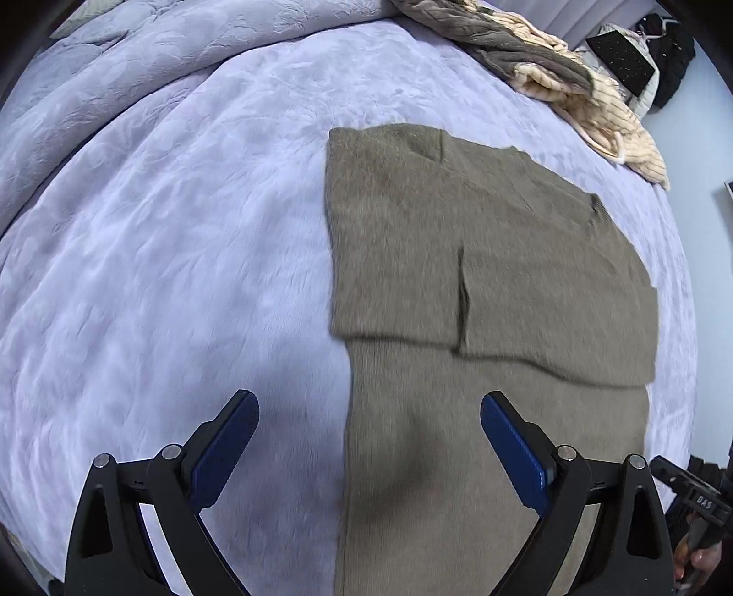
- How far into the scene is the lavender plush bedspread seen at (183, 229), counting from the camera?
- I'd estimate 15.1 centimeters.
- How far into the scene is the point at (306, 453), counting from the camera?
- I'd estimate 14.8 centimeters.
- How far into the scene is the point at (375, 419), counting from the camera?
- I'd estimate 15.8 centimeters.
